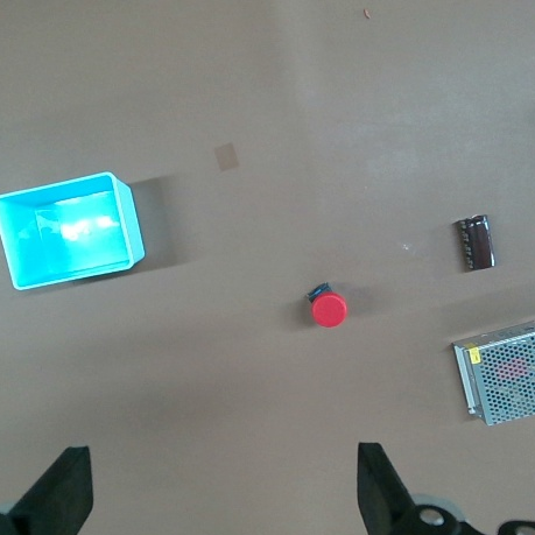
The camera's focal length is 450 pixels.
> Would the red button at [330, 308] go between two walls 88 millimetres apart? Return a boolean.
True
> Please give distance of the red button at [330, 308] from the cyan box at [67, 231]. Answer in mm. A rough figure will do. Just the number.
344
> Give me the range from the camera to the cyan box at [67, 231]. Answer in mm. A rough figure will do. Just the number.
573
